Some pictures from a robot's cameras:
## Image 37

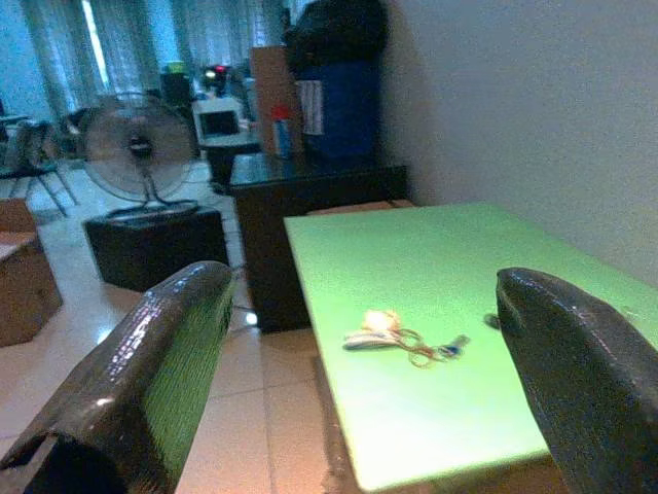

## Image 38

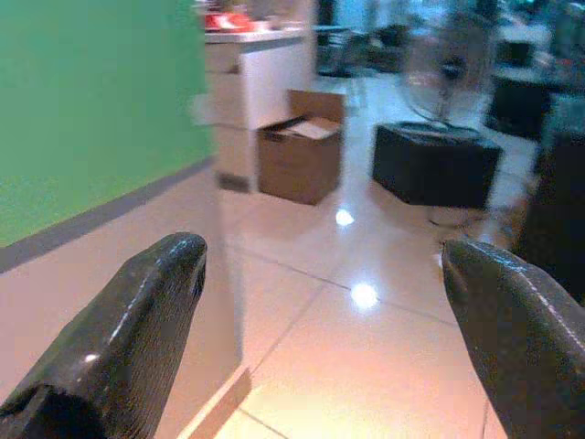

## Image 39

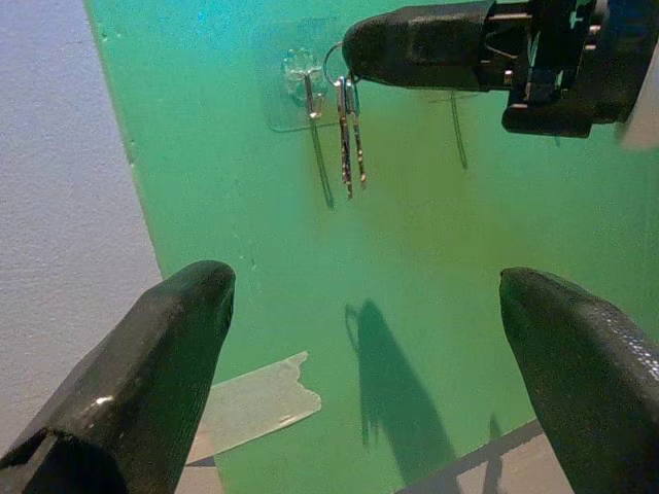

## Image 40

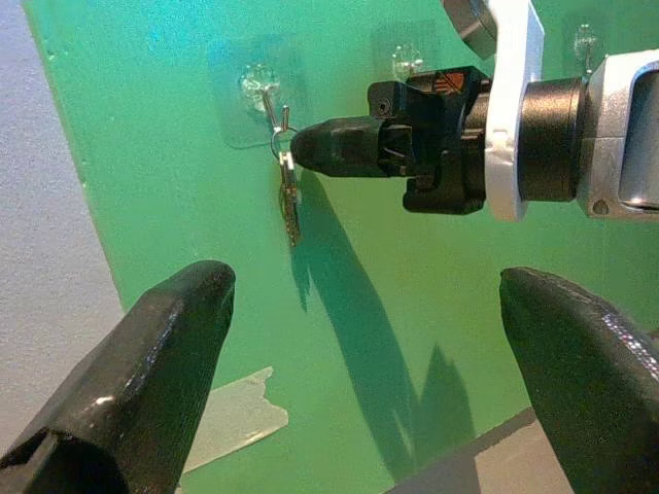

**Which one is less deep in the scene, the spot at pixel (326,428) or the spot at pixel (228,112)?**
The spot at pixel (228,112)

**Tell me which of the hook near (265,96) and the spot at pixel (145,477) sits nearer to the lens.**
The spot at pixel (145,477)

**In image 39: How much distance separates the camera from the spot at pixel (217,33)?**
0.190 m

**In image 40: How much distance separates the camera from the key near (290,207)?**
0.224 m

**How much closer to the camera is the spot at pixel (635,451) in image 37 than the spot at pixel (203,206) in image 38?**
0.534 m

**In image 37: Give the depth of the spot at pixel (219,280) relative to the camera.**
0.091 m

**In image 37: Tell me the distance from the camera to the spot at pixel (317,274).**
0.634 m

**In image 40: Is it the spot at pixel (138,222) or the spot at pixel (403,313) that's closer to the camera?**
The spot at pixel (138,222)

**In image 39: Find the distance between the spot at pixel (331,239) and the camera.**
0.231 m

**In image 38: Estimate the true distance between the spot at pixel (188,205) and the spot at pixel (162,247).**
0.499 m

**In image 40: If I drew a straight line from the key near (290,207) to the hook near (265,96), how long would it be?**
0.058 m

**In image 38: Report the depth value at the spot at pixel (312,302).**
1.137 m

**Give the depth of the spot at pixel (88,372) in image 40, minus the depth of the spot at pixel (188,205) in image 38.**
-0.502 m

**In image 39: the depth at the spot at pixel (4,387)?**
0.192 m

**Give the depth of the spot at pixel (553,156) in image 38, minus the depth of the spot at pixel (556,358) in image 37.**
0.852 m

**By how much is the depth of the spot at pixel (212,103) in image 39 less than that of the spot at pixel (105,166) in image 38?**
0.233 m

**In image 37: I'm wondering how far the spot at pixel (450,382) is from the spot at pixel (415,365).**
0.039 m

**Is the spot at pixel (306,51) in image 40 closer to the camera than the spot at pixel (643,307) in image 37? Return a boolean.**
True

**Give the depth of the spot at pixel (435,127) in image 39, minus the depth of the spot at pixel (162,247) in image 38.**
0.161 m

